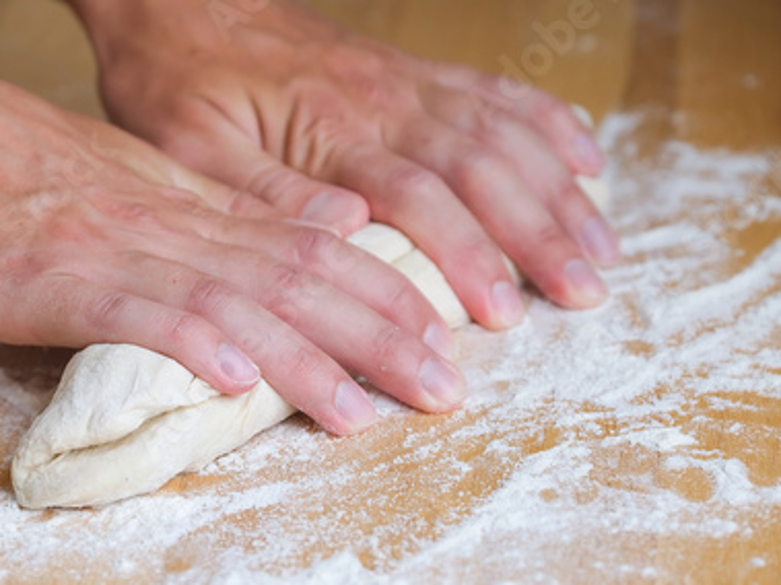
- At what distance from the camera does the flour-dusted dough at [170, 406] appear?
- 58.4 cm
